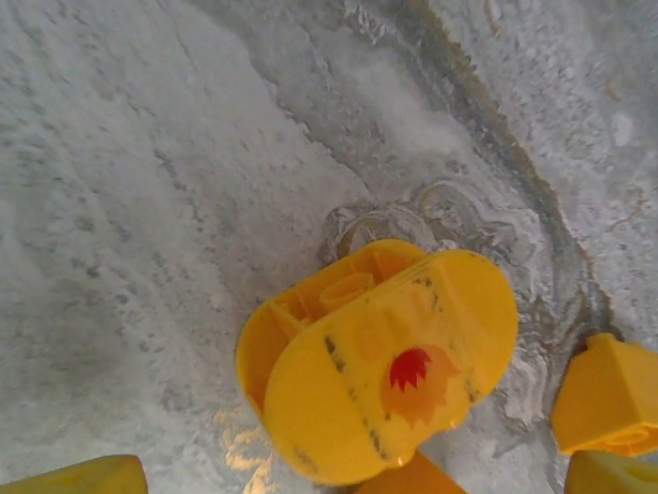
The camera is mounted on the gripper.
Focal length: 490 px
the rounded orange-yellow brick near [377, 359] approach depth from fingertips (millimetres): 17
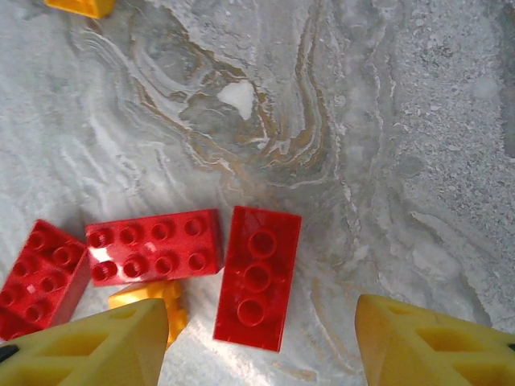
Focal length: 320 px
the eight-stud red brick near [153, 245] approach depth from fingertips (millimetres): 58
